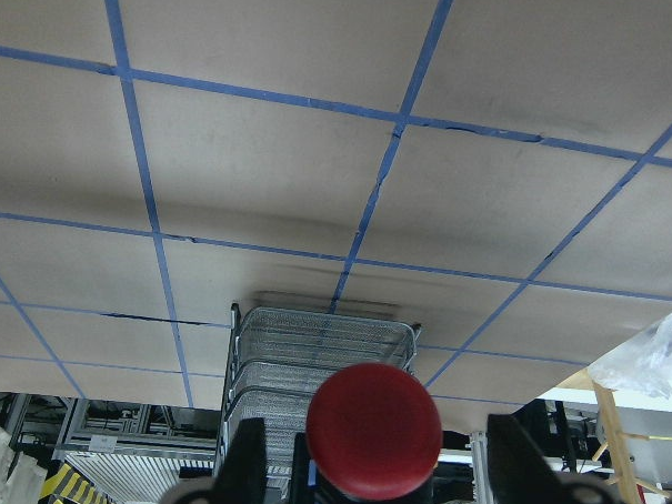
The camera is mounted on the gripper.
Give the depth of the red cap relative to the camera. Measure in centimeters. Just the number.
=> 19.3
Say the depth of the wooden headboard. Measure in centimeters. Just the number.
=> not in frame
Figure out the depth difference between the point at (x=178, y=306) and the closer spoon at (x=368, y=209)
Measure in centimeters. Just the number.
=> not in the image
